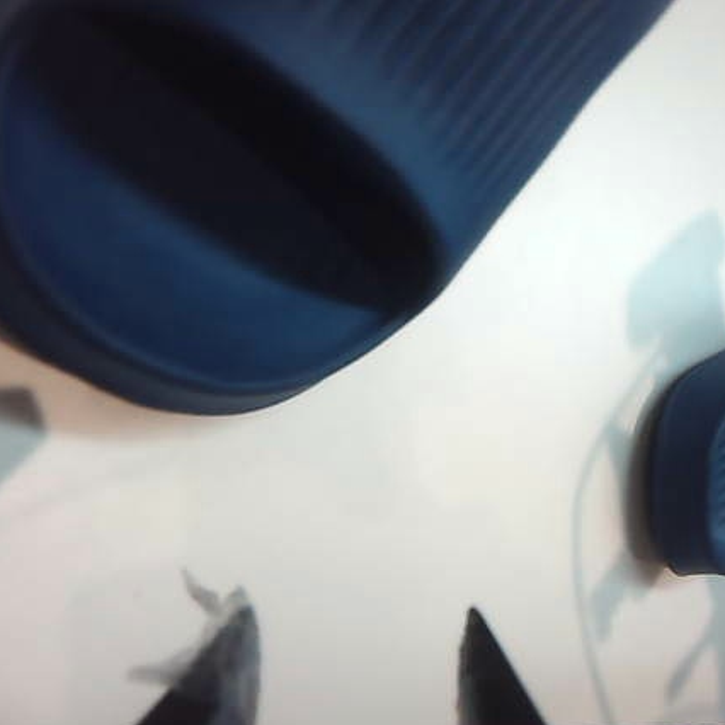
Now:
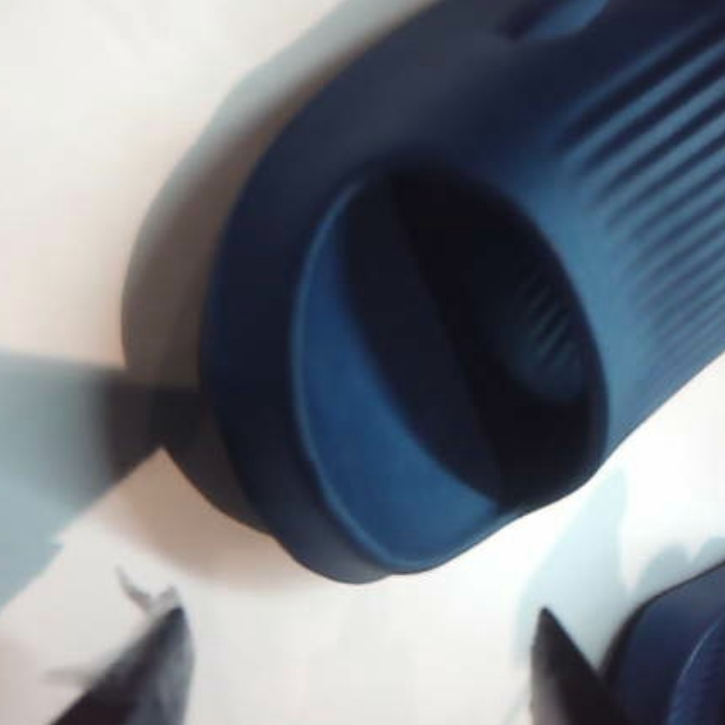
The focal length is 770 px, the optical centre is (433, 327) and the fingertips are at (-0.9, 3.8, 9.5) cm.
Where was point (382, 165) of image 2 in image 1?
[38, 10]
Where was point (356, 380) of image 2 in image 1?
[144, 228]
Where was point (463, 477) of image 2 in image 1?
[332, 293]
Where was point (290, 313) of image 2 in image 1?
out of view
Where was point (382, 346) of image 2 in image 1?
[168, 191]
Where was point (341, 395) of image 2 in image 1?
[123, 250]
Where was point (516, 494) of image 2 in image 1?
[401, 299]
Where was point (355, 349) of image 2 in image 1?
[131, 198]
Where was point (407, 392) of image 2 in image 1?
[226, 229]
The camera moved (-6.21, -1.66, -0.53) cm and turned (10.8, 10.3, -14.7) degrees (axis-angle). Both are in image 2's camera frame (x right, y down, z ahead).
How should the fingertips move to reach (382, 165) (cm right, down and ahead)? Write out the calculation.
In image 1: (38, 10)
Lens distortion: small
With the camera's turn undone = (38, 10) rotated by (-10.8, -10.3, 14.7) degrees = (-35, 37)
Disparity in x = -35 − 382 = -417 px
Pixels from centre = -35 − 433 = -468 px
Depth = (focal length × move right − pixels from centre × move ahead) ÷ disparity = (770 × (-6.21) − (-468) × (-0.53)) ÷ (-417) = (-4781.7 − 248.04) ÷ (-417) = -5029.74 ÷ (-417) = 12.1 cm
Right of the camera = (x − centre x) × depth ÷ focal length = (382 − 433) × 12.1 ÷ 770 = -0.8 cm
Down from the camera = (y − centre y) × depth ÷ focal length = (165 − 327) × 12.1 ÷ 770 = -2.5 cm
From the fingertips = (right, down, depth) − fingertips = (-0.8, -2.5, 12.1) − (-0.9, 3.8, 9.5) = (0.1, -6.3, 2.6) cm
Between the fingers? no
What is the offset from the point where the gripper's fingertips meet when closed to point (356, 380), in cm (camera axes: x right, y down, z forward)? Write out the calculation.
In image 1: (144, 228)
Lens distortion: small
With the camera's turn undone = (144, 228) rotated by (-10.8, -10.3, 14.7) degrees = (0, 277)
Disparity in x = 0 − 356 = -356 px
Pixels from centre = 0 − 433 = -433 px
Depth = (focal length × move right − pixels from centre × move ahead) ÷ disparity = (770 × (-6.21) − (-433) × (-0.53)) ÷ (-356) = (-4781.7 − 229.49) ÷ (-356) = -5011.19 ÷ (-356) = 14.1 cm
Right of the camera = (x − centre x) × depth ÷ focal length = (356 − 433) × 14.1 ÷ 770 = -1.4 cm
Down from the camera = (y − centre y) × depth ÷ focal length = (380 − 327) × 14.1 ÷ 770 = 1.0 cm
From the fingertips = (right, down, depth) − fingertips = (-1.4, 1.0, 14.1) − (-0.9, 3.8, 9.5) = (-0.5, -2.8, 4.6) cm
Between the fingers? no
